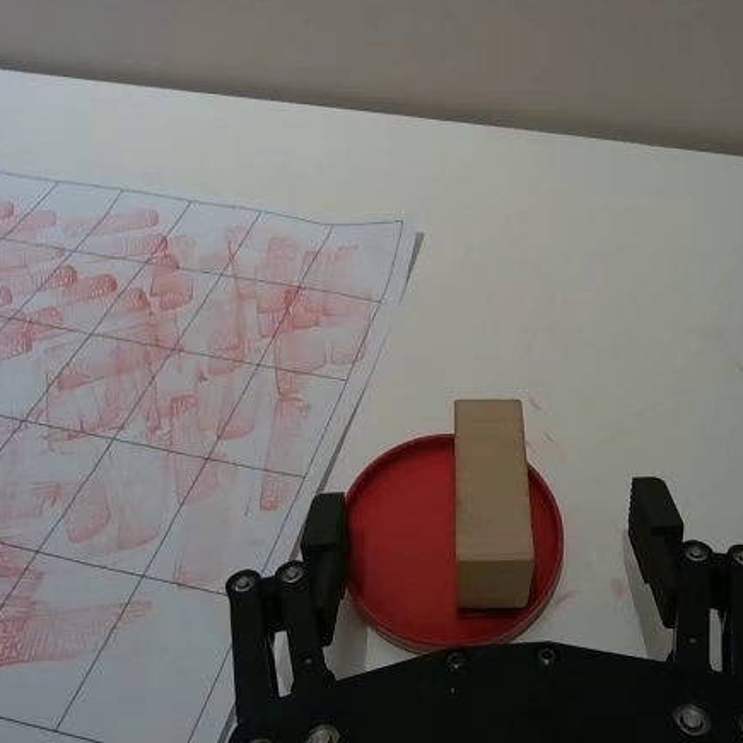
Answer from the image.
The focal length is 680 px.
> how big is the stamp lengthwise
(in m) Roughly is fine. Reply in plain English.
Tip to tip, the stamp measures about 0.05 metres.
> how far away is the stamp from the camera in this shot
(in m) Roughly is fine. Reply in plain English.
The camera sees the stamp at a depth of 0.15 metres.
